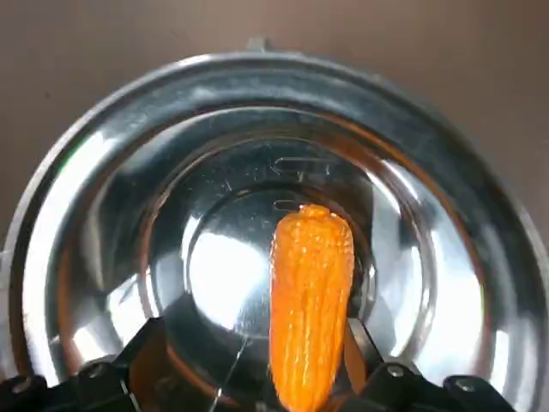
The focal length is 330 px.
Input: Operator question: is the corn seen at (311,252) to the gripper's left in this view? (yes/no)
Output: no
